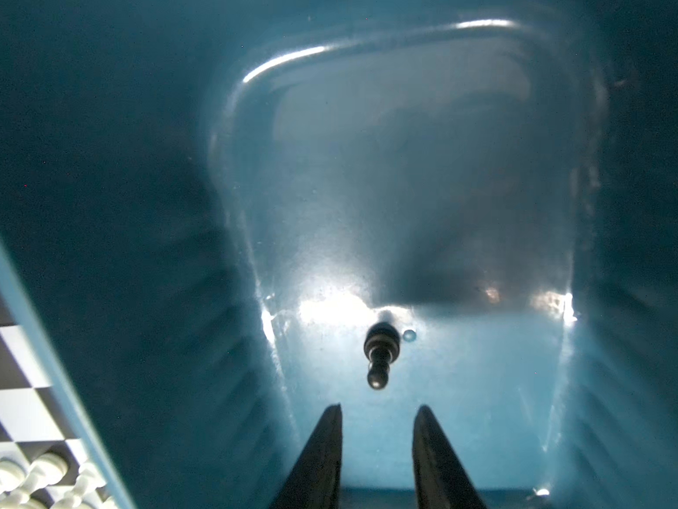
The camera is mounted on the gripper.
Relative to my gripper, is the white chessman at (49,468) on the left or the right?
left
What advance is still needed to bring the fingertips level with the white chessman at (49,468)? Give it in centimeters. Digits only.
3.0
